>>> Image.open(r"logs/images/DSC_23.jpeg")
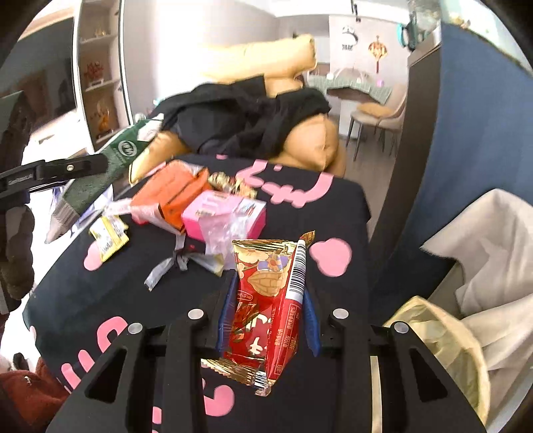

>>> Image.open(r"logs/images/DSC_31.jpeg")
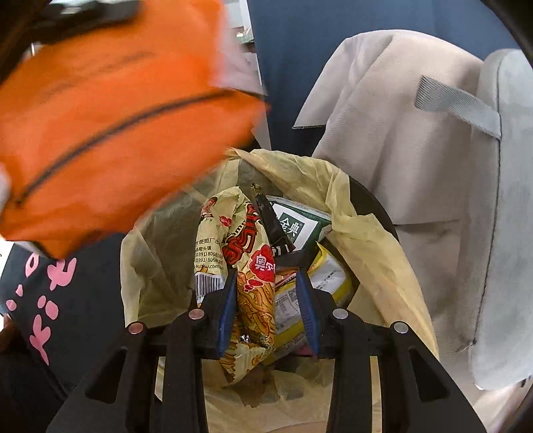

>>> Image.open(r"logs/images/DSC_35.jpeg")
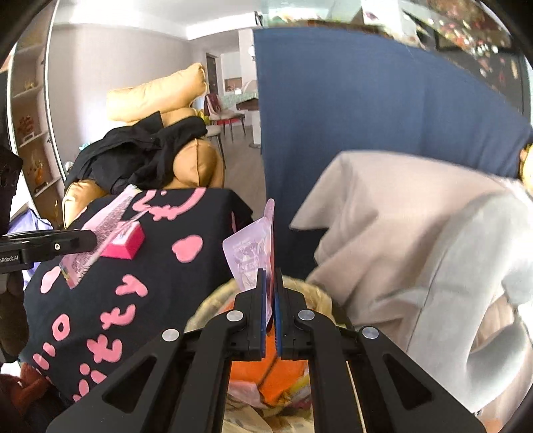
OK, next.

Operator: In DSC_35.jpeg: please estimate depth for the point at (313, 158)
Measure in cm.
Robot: 41.8 cm
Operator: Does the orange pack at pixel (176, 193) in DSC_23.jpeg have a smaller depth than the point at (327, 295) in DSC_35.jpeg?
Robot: no
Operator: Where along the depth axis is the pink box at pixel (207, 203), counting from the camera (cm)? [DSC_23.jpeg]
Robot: 30.0 cm
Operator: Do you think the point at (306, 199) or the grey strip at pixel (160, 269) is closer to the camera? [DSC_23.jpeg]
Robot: the grey strip at pixel (160, 269)
